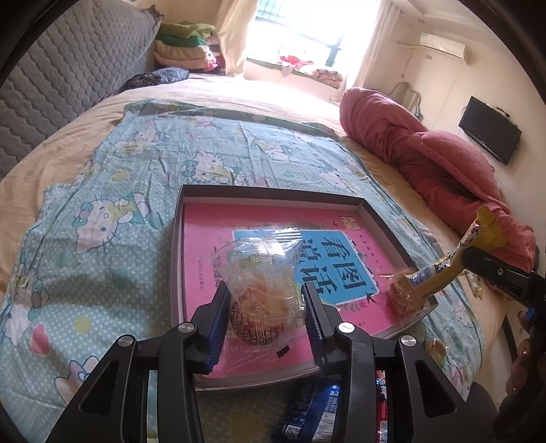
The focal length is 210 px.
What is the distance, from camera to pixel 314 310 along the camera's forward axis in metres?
0.093

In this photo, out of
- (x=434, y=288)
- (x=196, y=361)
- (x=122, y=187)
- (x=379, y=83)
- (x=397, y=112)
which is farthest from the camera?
(x=379, y=83)

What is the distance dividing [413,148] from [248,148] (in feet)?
1.972

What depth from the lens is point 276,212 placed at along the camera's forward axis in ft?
0.966

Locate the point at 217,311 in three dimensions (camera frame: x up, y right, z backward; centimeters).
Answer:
(-3.6, -2.3, -8.9)

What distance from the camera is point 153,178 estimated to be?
27.9 centimetres

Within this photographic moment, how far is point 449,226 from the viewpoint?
0.528m

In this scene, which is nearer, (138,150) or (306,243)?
(306,243)

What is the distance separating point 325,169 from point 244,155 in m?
0.193

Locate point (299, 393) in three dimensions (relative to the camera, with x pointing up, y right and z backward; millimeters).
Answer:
(-125, 24, -129)

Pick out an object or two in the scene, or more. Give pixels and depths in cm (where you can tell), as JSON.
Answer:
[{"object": "light blue cartoon-cat bedspread", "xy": [102, 211], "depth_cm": 20.2}, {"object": "blue packet", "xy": [306, 416]}, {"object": "clear plastic-wrapped round pastry", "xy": [260, 282]}, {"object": "shallow dark-walled cardboard box lid", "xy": [273, 192], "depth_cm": 29.1}]

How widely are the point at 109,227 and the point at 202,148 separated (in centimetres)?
24.8

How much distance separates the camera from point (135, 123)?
15.22 inches

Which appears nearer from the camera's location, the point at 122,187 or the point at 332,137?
the point at 122,187

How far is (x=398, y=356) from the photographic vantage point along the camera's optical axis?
0.059 m

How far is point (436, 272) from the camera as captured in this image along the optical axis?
140mm

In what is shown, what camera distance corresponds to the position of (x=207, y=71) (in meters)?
1.256

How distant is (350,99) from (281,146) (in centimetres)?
49.6
